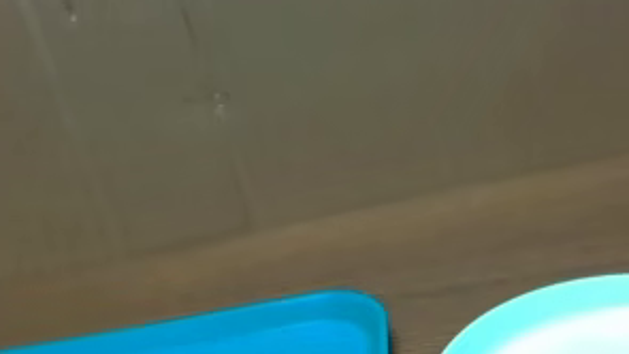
[request] How far would I have to move to get from pixel (103, 141) to pixel (120, 220) in a straight line?
a. 1.5 inches
b. 2.2 inches
c. 3.2 inches
[reply] c
[request] Farther one, pixel (352, 256) or pixel (28, 192)?
a. pixel (352, 256)
b. pixel (28, 192)
[reply] b
[request] the depth at pixel (418, 169)?
a. 8.5 inches
b. 14.4 inches
c. 24.4 inches
[reply] c
[request] Range to pixel (120, 220)?
a. 8.2 inches
b. 17.8 inches
c. 26.3 inches
d. 12.1 inches
[reply] c
[request] Could you estimate how far pixel (472, 62) is from the camera?
a. 23.0 inches
b. 14.0 inches
[reply] a
